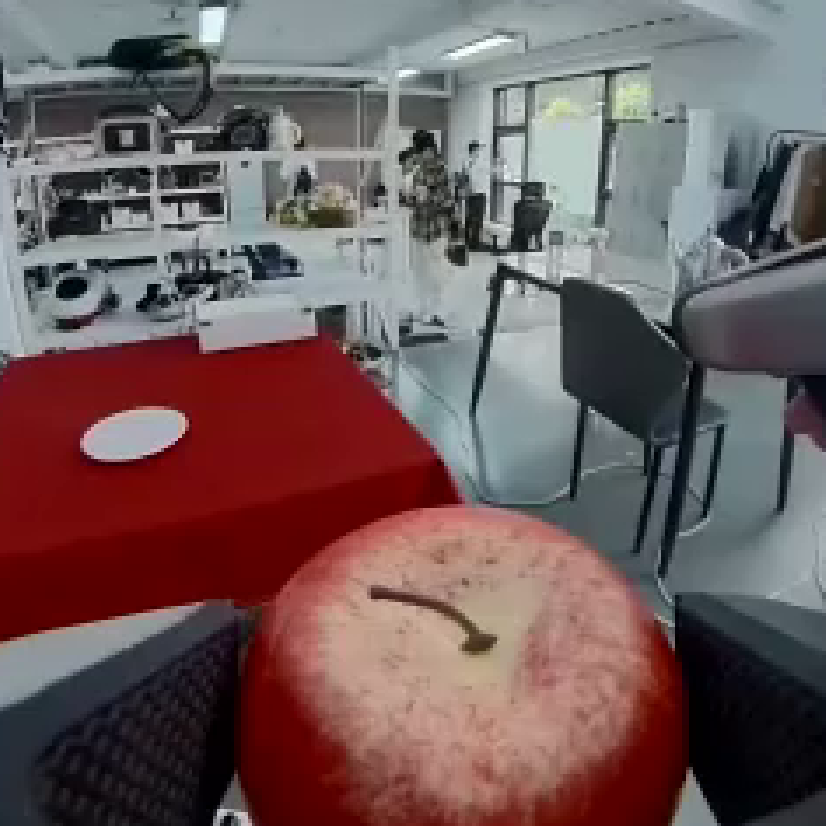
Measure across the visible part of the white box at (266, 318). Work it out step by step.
True size ≈ 23.9 cm
Endpoints: (196, 328), (310, 313)
Size in pixels = √((310 − 196)² + (328 − 313)²) = 115 px
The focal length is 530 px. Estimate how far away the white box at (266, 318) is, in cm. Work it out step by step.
Distance = focal length × true size / size in pixels = 530 × 23.9 / 115 = 110.1 cm
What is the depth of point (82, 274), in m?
2.501
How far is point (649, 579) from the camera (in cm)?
142.2
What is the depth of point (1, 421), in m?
0.716
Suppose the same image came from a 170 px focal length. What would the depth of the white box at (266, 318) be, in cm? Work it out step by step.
Distance = focal length × true size / size in pixels = 170 × 23.9 / 115 = 35.3 cm
